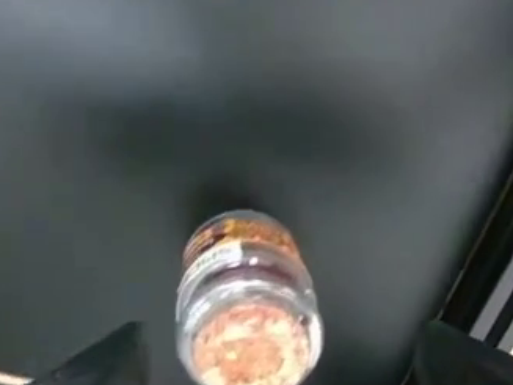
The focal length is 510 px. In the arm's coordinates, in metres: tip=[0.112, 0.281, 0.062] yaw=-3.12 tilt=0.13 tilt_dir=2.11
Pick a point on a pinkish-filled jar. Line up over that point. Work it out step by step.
Pinkish-filled jar: pixel (250, 302)
Going straight down, the gripper lands at: (276, 266)
Error right in the image ≈ -0.008 m
Error up in the image ≈ -0.005 m
Image right, in the arm's axes = (cos(yaw), sin(yaw)) = (cos(-3.12), sin(-3.12)) = (-1.000, -0.022)
Image up, in the arm's axes = (-sin(yaw), cos(yaw)) = (0.022, -1.000)
Move = error right × image right + error up × image up = -0.008 × (-1.000, -0.022) + (-0.005) × (0.022, -1.000) = (0.008, 0.005) m
Target = tip + move = (0.112, 0.281) + (0.008, 0.005) = (0.120, 0.286) m
Distance to move = √(0.008² + 0.005²) = 0.009 m
Lined up already (within 0.02 m)? 0.009 < 0.02, so yes
